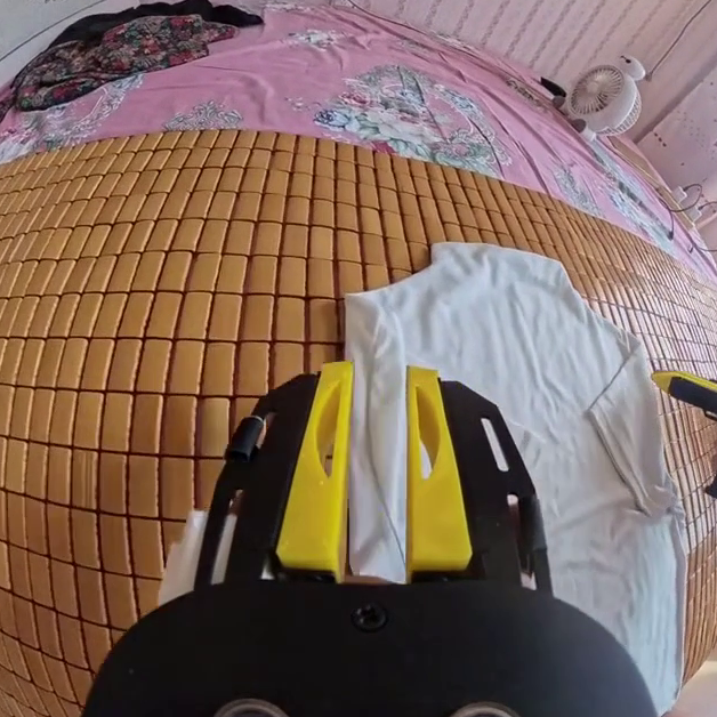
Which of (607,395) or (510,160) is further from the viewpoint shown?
(510,160)

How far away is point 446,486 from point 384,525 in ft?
0.745

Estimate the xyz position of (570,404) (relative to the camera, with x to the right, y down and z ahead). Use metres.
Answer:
(0.282, 0.061, 0.368)

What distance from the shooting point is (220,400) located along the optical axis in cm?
28.1

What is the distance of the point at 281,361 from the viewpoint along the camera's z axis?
0.307 metres

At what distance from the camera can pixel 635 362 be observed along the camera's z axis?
42.5cm

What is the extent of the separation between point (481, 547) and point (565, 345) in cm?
44.4

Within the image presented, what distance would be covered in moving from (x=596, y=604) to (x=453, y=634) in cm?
45.3

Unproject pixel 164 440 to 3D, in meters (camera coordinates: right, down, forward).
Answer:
(-0.175, 0.072, 0.255)

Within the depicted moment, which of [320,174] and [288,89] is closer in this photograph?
[320,174]

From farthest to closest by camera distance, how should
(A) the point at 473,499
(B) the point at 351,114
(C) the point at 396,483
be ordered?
(B) the point at 351,114
(C) the point at 396,483
(A) the point at 473,499

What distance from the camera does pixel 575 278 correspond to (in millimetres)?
480

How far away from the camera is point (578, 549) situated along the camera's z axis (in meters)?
0.292

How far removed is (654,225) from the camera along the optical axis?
76.9cm

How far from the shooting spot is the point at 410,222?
43.1 cm

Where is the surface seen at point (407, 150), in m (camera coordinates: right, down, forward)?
(0.085, -0.388, 0.521)

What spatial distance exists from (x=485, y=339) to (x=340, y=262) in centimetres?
19.9

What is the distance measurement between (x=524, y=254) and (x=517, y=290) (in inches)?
2.82

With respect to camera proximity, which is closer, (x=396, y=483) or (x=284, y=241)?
(x=396, y=483)

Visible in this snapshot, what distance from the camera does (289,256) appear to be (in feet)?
1.180

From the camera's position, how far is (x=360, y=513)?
0.268 metres

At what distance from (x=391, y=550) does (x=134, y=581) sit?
0.236 m

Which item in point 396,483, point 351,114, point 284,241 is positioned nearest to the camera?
point 396,483
